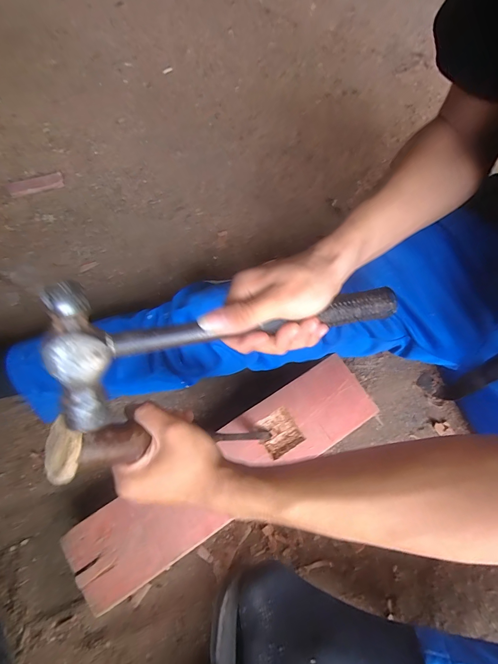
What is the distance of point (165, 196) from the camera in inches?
26.68

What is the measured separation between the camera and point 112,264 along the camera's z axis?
2.005 feet

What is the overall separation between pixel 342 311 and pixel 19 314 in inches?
21.97

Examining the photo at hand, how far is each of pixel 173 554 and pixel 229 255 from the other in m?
0.466

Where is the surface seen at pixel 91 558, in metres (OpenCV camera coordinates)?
(-0.184, 0.266, 0.383)

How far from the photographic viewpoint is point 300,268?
25.5 cm

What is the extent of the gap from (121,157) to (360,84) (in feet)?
1.936

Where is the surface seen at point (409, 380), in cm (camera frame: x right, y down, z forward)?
(24.3, 7.4, 49.5)

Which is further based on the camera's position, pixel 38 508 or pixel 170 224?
pixel 170 224

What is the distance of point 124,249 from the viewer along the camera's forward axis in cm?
62.5

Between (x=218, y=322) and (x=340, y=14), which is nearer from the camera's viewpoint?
(x=218, y=322)

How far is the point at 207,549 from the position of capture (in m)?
0.432

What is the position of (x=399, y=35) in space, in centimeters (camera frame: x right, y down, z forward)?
(38.1, -75.0, 82.5)

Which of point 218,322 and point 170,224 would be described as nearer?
point 218,322

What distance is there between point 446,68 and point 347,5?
0.928 m

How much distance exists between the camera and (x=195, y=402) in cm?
50.3

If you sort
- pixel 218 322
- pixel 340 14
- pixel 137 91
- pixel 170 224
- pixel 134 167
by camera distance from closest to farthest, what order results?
pixel 218 322
pixel 170 224
pixel 134 167
pixel 137 91
pixel 340 14

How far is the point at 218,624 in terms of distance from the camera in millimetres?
350

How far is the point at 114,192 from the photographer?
68.2 cm

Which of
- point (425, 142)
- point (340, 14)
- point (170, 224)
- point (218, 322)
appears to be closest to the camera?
point (218, 322)

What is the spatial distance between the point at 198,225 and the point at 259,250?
0.462 ft

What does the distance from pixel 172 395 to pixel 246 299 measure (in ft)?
0.980

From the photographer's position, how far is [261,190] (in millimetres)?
686
